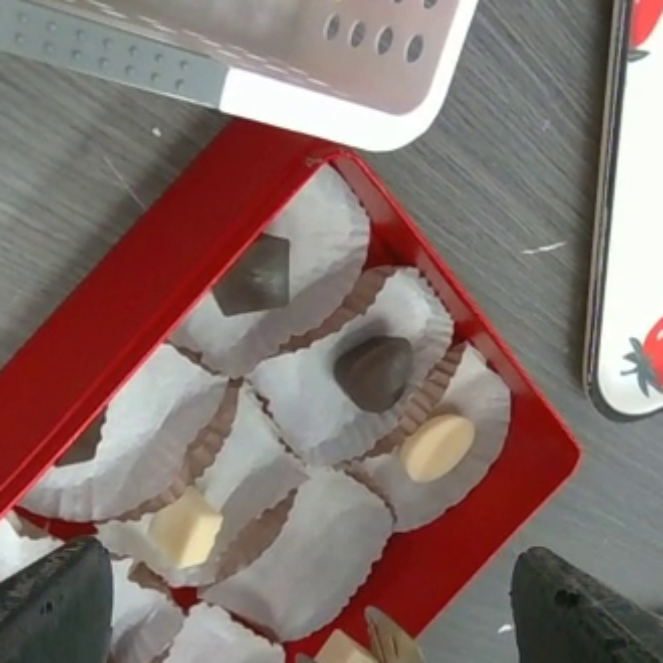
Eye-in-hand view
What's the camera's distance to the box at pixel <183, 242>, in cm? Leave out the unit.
27.7
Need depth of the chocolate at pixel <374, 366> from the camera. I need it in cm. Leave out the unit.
36.0
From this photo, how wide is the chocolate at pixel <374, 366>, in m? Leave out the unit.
0.033
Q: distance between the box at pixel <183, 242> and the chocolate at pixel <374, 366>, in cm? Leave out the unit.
11.1
